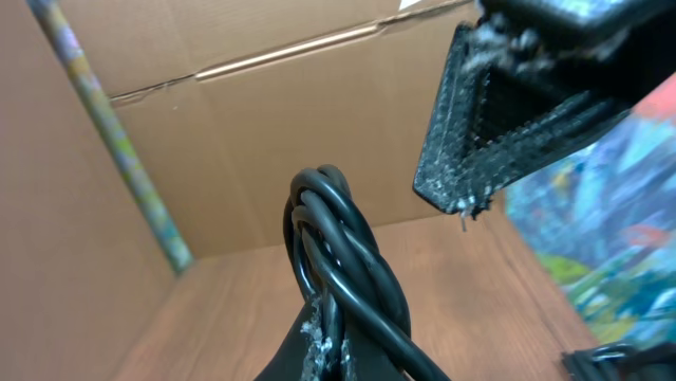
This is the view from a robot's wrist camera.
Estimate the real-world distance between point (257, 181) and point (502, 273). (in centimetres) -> 54.6 cm
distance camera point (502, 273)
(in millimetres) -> 612 mm
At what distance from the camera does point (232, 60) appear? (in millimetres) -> 683 mm
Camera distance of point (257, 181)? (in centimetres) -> 80.1 cm
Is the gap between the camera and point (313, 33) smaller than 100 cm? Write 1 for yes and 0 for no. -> 1
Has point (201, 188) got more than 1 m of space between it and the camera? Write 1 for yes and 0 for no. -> 0
